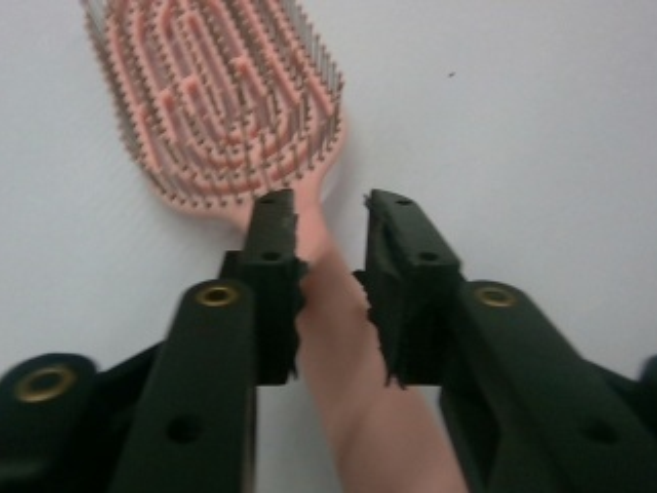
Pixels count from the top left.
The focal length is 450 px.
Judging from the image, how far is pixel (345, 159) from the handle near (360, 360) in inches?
roughly 3.1 inches
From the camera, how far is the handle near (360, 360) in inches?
Looks like 4.0 inches.
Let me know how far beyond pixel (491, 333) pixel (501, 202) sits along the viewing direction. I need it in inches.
Depth difference is 3.2 inches.
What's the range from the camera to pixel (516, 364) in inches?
2.5 inches or so.
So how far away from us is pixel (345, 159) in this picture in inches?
It's 6.1 inches away.
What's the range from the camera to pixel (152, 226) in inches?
About 5.8 inches from the camera.
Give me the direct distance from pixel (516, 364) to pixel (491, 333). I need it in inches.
About 0.3 inches.
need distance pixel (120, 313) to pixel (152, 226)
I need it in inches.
It comes to 1.2 inches.
